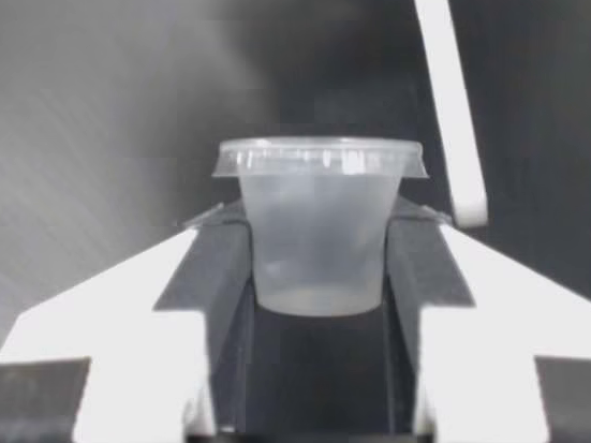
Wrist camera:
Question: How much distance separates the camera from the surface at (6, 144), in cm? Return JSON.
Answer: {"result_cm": 23.7}

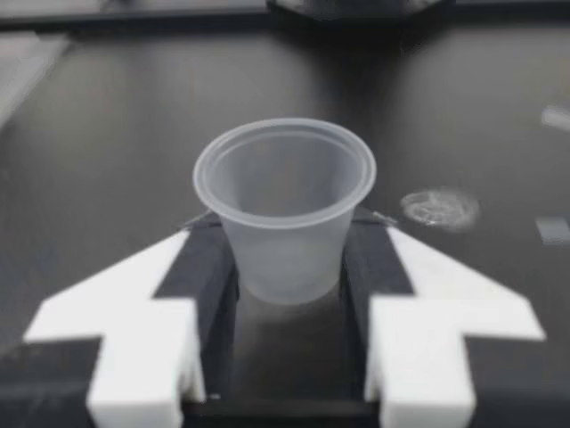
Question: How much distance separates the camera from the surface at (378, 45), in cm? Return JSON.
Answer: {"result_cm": 52.0}

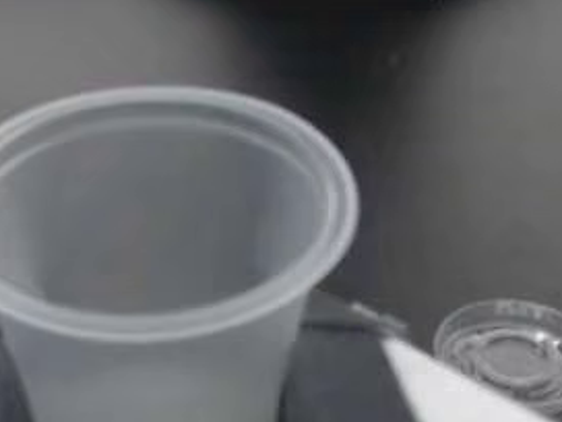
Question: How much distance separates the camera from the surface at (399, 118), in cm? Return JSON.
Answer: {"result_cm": 47.1}

